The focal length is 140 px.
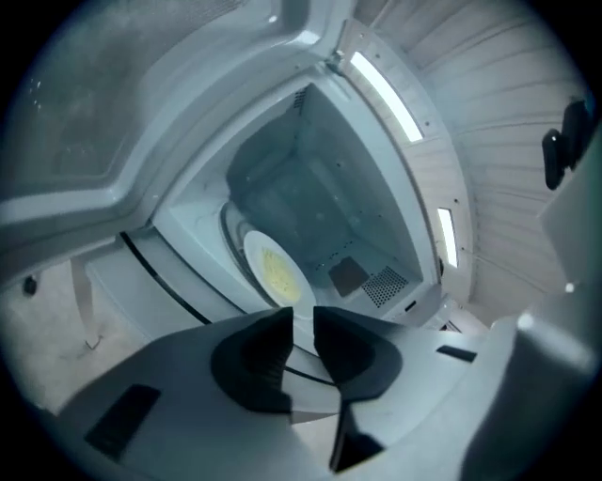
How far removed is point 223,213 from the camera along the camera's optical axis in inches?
7.26

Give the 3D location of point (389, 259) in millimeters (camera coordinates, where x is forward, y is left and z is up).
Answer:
(229, -155, -42)

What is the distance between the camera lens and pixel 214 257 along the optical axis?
13.2 centimetres

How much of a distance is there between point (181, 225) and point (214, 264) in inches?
2.06

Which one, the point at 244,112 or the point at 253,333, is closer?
the point at 253,333

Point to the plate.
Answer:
[274,273]

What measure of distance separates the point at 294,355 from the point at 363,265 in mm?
204

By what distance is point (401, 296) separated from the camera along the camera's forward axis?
0.562 feet

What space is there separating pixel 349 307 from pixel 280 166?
0.316 metres

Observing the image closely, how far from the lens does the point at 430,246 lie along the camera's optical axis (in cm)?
13.8

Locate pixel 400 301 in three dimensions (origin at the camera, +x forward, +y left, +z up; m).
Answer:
(0.168, -0.138, -0.093)

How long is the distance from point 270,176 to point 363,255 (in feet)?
0.884

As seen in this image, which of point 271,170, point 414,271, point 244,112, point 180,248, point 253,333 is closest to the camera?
point 253,333

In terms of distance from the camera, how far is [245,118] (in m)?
0.088

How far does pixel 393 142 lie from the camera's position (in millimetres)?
100

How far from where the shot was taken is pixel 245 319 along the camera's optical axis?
74 mm

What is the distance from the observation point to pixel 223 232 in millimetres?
162

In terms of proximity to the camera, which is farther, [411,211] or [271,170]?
[271,170]
